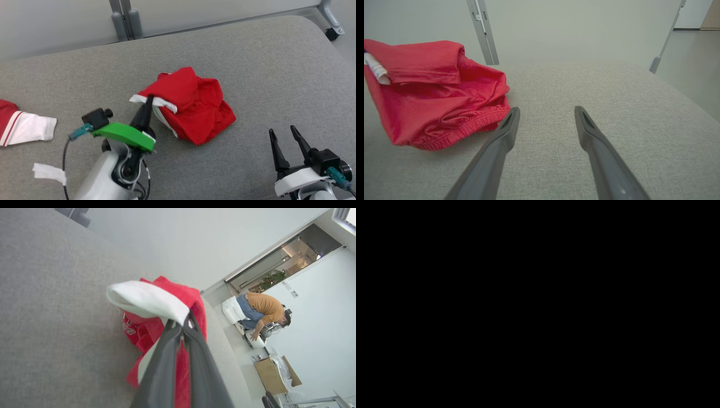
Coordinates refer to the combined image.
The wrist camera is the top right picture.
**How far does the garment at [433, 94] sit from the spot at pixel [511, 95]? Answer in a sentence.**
I'd say 0.130 meters.

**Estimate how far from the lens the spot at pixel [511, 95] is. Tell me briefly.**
0.289 meters, roughly.

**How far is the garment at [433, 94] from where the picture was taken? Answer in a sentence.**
The garment at [433, 94] sits about 0.204 meters away.

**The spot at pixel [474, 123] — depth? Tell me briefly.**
Around 0.193 meters.

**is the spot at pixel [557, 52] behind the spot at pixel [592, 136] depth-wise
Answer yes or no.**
yes

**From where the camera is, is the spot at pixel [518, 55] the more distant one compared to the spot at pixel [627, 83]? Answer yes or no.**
yes

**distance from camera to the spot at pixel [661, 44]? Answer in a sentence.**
Its depth is about 0.754 meters.

